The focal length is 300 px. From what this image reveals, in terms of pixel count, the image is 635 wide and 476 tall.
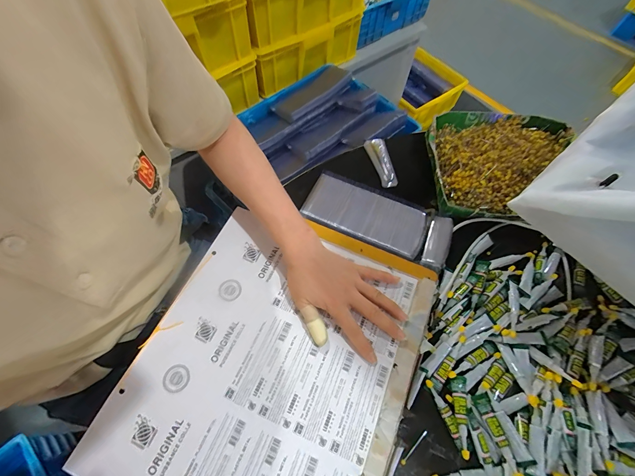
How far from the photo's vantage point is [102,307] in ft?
0.828

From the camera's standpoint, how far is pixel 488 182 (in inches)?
19.19

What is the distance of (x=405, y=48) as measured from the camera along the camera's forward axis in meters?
1.128

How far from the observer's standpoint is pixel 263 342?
355 millimetres

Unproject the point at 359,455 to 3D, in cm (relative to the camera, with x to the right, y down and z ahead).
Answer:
(4.4, 22.7, 31.0)

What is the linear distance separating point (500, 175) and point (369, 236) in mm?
251

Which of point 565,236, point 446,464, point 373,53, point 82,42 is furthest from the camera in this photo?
point 373,53

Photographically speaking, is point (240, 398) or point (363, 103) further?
point (363, 103)

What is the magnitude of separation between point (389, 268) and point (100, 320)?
0.329 m

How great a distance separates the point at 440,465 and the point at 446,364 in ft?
0.359

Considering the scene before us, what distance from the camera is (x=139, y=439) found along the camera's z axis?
304mm

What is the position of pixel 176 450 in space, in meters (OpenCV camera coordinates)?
(-0.144, 0.217, 0.302)

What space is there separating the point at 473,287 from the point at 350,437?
0.845 ft

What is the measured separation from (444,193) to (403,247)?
0.125 meters

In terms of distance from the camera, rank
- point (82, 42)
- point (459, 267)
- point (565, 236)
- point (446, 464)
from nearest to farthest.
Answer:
point (82, 42) < point (565, 236) < point (446, 464) < point (459, 267)

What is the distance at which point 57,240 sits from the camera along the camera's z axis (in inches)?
7.28

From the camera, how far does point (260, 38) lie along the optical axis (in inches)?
29.16

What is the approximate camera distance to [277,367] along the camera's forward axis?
34.2 cm

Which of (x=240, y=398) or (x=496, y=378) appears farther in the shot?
(x=496, y=378)

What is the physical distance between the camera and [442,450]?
0.347 metres

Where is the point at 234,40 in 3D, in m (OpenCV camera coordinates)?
(-0.196, -0.465, 0.697)

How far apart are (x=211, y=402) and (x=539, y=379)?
0.389 meters

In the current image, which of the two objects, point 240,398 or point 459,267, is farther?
point 459,267
